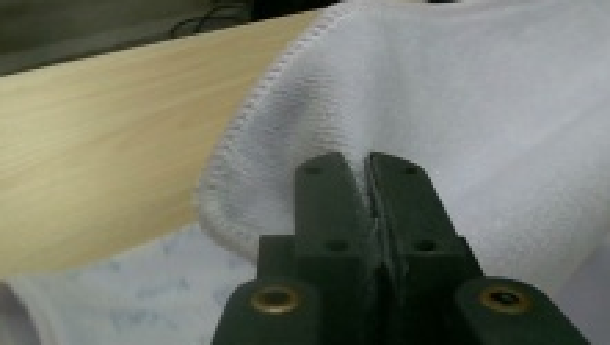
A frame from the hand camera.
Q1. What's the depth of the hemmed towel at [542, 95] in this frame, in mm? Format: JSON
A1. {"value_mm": 184}

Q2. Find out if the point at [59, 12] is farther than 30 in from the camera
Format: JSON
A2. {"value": true}

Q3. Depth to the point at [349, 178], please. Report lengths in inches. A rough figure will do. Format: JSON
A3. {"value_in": 4}

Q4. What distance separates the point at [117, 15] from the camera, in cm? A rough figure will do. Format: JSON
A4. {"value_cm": 192}

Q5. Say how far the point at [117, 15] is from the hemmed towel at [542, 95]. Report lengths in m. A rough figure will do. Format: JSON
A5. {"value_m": 1.93}

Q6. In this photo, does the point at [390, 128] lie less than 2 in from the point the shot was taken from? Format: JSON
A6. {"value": false}

